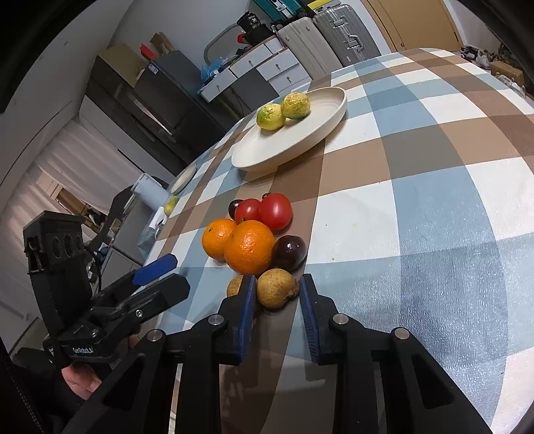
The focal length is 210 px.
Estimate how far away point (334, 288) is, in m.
0.127
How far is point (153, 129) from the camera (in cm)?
245.0
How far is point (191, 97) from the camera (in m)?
1.919
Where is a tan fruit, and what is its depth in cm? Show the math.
Pixel: (276, 287)
Edges: (259, 302), (291, 274)
Span in pixels = √((291 - 259)² + (302 - 274)²) = 43 px
Actual span ≈ 2.7 cm
Distance from the camera = focal length × actual span / span in pixels = 210 × 2.7 / 43 = 13.2 cm
